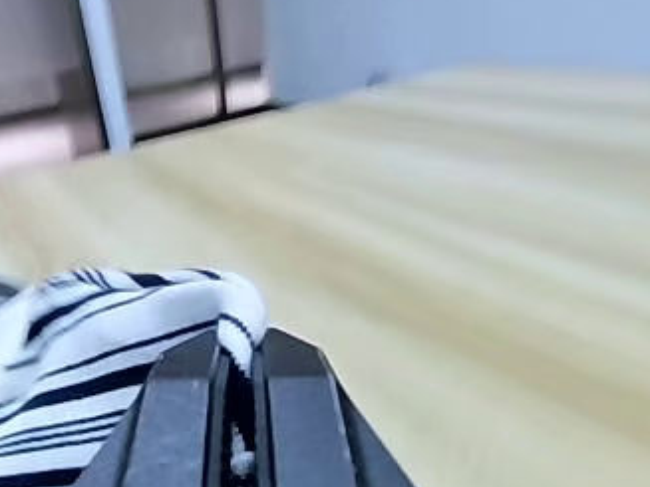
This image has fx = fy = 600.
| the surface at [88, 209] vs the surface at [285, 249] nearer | the surface at [285, 249] |
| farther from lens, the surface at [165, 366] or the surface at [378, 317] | the surface at [378, 317] |
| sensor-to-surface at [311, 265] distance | 44cm |
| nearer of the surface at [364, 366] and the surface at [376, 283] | the surface at [364, 366] |
